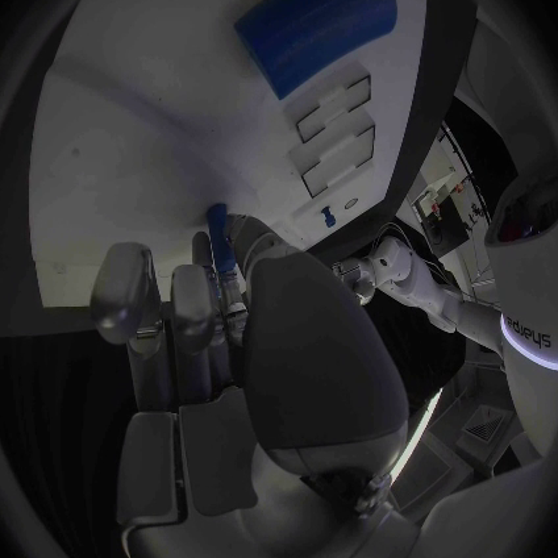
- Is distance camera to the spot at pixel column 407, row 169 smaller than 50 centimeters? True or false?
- True
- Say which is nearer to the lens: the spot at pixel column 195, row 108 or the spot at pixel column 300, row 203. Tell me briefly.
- Should be the spot at pixel column 195, row 108.
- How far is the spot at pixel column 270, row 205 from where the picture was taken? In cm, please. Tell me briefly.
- Roughly 17.6 centimeters from the viewpoint.
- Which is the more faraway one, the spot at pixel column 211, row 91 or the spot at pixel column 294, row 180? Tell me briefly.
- That's the spot at pixel column 294, row 180.
